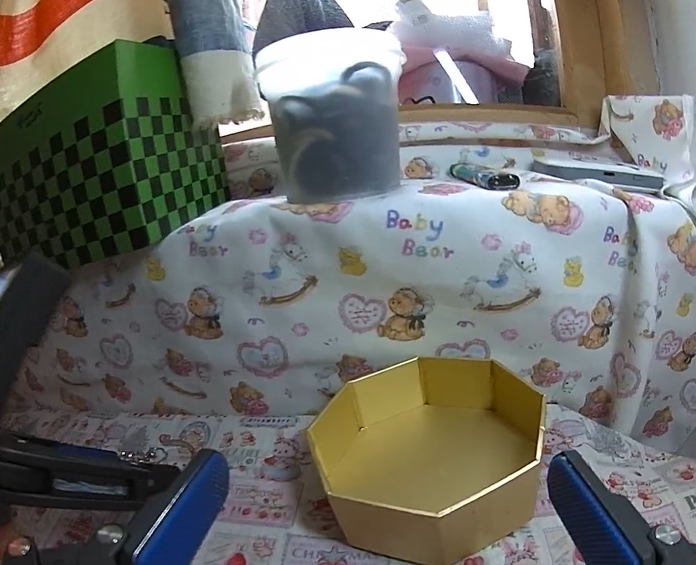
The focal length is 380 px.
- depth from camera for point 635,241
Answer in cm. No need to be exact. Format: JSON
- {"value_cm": 18}
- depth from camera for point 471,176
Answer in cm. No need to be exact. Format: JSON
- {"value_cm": 23}
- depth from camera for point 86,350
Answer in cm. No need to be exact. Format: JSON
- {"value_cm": 26}
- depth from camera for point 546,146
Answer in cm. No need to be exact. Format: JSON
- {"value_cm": 27}
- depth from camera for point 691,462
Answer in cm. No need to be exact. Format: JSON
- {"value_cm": 16}
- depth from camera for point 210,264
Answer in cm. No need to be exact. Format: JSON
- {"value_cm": 23}
